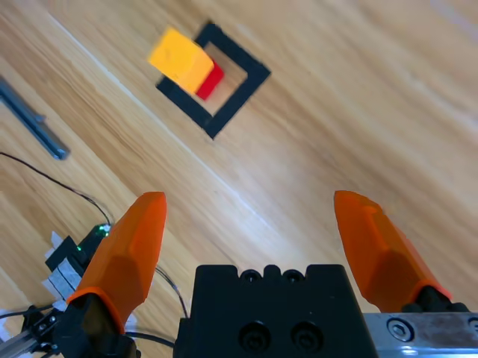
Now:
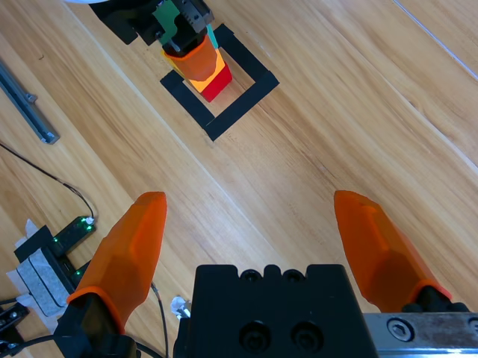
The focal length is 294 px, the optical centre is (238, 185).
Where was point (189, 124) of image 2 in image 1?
[188, 126]
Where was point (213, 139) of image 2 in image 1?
[213, 138]
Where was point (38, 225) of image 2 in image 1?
[62, 236]
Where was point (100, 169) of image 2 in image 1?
[111, 179]
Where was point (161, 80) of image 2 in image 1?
[157, 86]
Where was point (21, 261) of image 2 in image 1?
[52, 270]
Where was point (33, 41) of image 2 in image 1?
[35, 63]
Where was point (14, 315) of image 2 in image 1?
[53, 319]
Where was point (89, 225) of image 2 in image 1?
[106, 232]
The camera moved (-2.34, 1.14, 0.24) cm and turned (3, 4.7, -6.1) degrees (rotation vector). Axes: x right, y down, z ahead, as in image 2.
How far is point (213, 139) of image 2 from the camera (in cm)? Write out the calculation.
Match in image 1: (213, 138)
Lens distortion: small
Corrected for the turn = (213, 138) rotated by (-3, -4.7, 6.1) degrees = (193, 150)
Parallax in x = 193 - 213 = -20 px
Pixels from centre = 193 - 238 = -45 px
Depth = (focal length * move right - pixels from centre * move ahead) / parallax = (294 * (-2.34) - (-45) * 0.24) / (-20) = (-687.96 - (-10.8)) / (-20) = -677.16 / (-20) = 33.9 cm
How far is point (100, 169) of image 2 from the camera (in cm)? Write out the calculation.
Match in image 1: (111, 179)
Lens distortion: small
Corrected for the turn = (111, 179) rotated by (-3, -4.7, 6.1) degrees = (82, 179)
Parallax in x = 82 - 100 = -18 px
Pixels from centre = 82 - 238 = -156 px
Depth = (focal length * move right - pixels from centre * move ahead) / parallax = (294 * (-2.34) - (-156) * 0.24) / (-18) = (-687.96 - (-37.44)) / (-18) = -650.52 / (-18) = 36.1 cm
